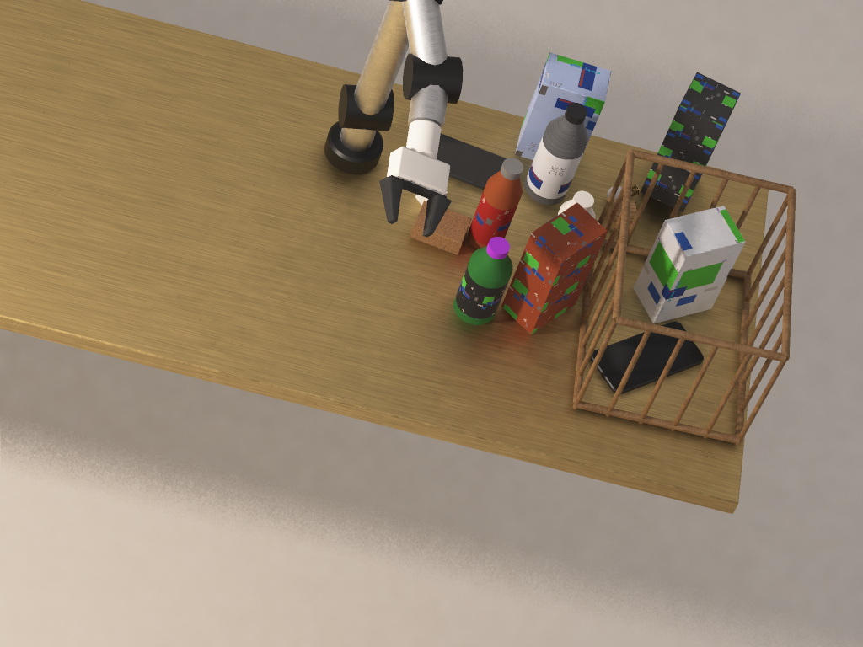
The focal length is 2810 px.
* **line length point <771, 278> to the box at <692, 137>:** 25 cm
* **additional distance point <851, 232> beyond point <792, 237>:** 143 cm
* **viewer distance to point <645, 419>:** 392 cm
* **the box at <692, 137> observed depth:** 405 cm
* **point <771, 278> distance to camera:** 396 cm
